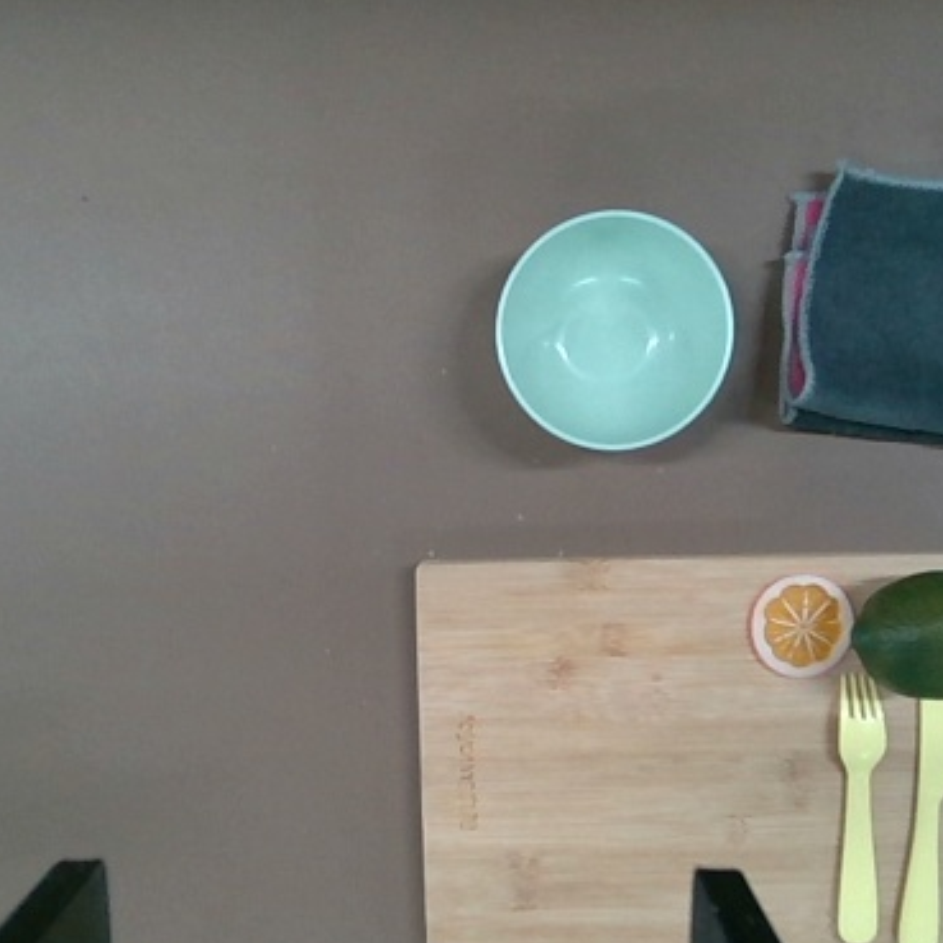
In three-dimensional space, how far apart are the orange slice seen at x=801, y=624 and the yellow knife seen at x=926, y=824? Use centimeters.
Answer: 13.7 cm
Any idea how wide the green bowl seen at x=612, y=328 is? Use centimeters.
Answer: 12.1 cm
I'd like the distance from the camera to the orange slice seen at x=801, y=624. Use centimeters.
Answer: 54.6 cm
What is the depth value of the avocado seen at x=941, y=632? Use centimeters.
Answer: 49.1 cm
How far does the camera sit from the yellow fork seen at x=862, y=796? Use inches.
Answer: 21.8 in
